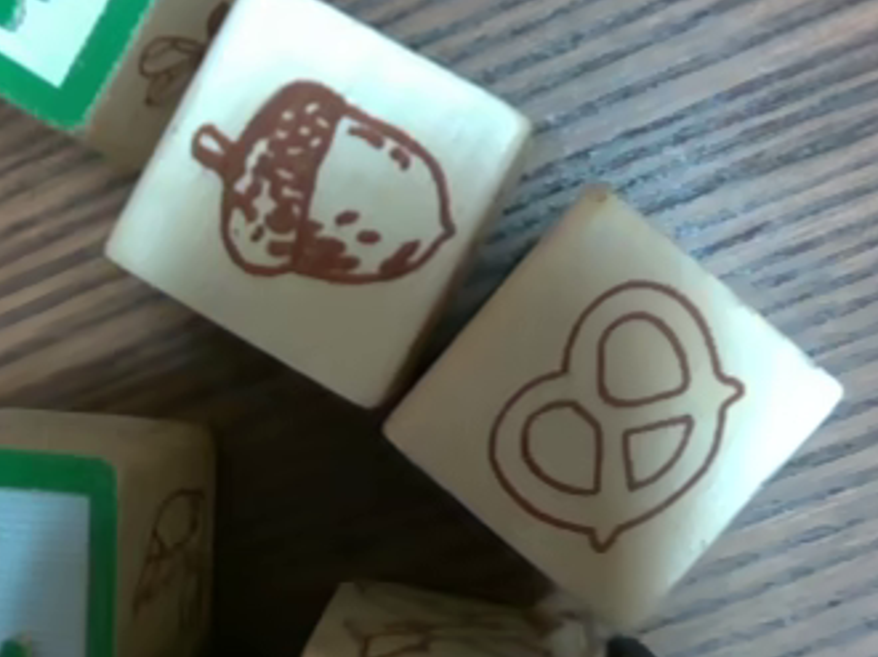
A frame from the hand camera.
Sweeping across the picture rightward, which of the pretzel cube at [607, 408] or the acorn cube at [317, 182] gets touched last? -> the pretzel cube
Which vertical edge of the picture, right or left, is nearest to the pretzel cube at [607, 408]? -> right
